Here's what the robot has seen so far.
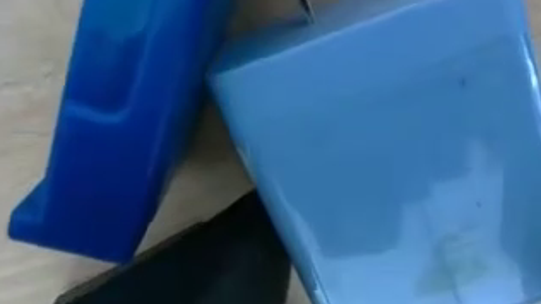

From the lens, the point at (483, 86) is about 3 inches away.
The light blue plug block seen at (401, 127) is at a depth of 3 inches.
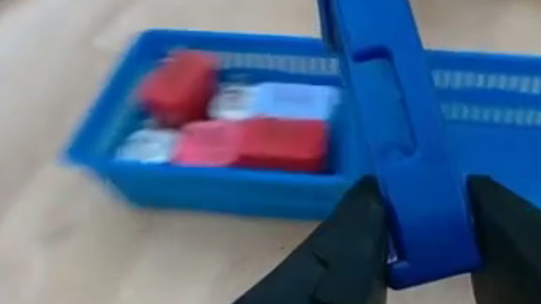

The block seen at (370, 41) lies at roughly 4 inches from the camera.
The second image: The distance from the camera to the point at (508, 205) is 3 inches.
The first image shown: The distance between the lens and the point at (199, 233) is 3 inches.
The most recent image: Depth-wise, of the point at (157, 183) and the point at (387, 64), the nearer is the point at (387, 64).
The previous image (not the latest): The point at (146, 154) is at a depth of 3 inches.
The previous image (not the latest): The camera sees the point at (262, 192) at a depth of 3 inches.
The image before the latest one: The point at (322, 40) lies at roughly 3 inches from the camera.
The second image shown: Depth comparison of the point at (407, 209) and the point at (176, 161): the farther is the point at (176, 161).
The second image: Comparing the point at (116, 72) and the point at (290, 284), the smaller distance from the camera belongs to the point at (290, 284).
